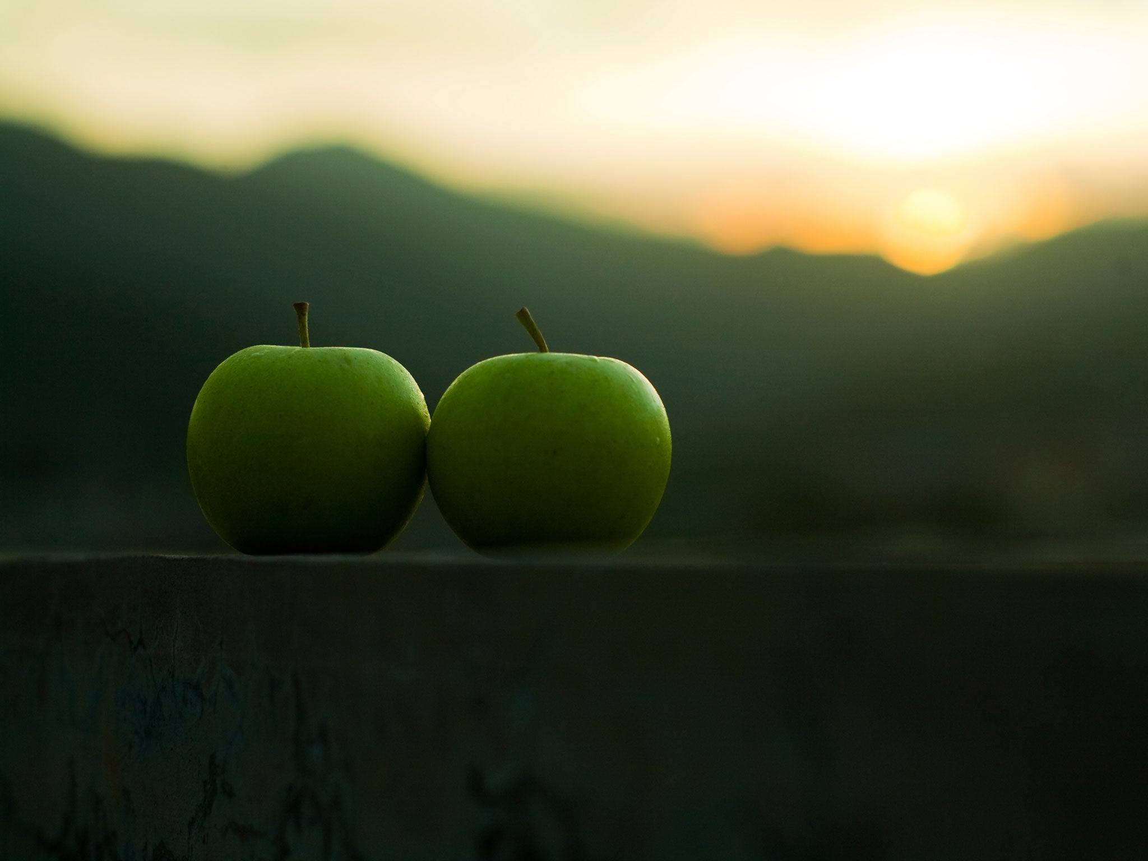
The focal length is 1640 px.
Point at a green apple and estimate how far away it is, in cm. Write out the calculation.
Location: (309, 449)
Edge pixels: (187, 453), (424, 444)
Span in the image = √((424 - 187)² + (453 - 444)²) = 237 px
Actual span ≈ 7.4 cm
Depth = focal length · actual span / span in the image = 1640 · 7.4 / 237 = 51.2 cm
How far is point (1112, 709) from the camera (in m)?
0.346
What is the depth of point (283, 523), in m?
0.514
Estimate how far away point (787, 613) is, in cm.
37.1
